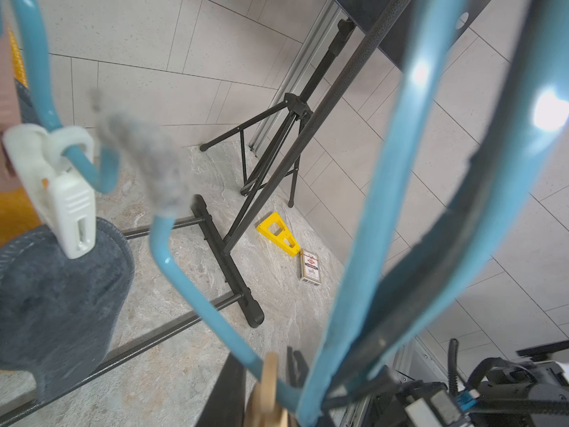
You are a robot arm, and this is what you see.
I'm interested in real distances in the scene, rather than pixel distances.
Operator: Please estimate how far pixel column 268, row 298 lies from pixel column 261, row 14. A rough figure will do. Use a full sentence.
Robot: The direct distance between pixel column 268, row 298 and pixel column 261, row 14 works out to 59 centimetres.
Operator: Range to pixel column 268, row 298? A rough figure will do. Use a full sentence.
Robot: From the viewpoint of this photo, pixel column 268, row 298 is 53 centimetres away.
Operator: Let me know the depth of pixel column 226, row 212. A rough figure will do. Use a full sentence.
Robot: The image puts pixel column 226, row 212 at a depth of 61 centimetres.
